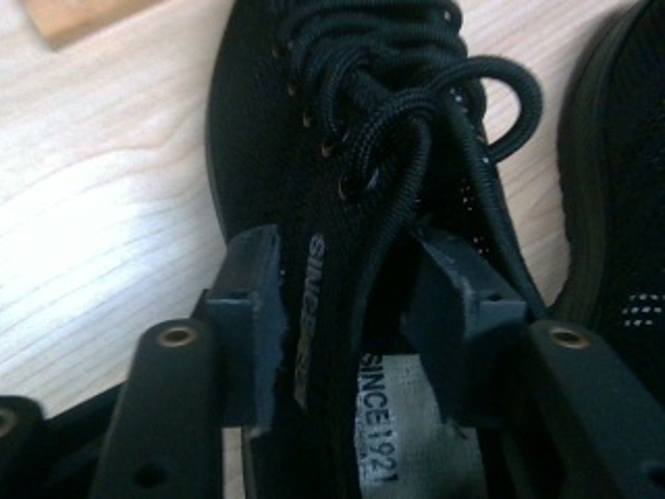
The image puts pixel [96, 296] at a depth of 6.9 in.
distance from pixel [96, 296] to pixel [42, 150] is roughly 2.8 in
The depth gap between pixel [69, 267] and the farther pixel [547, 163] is 1.6 in.
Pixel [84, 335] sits 6.8 in from the camera.
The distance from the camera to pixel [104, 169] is 7.4 in.
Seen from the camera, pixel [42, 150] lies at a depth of 7.4 in.
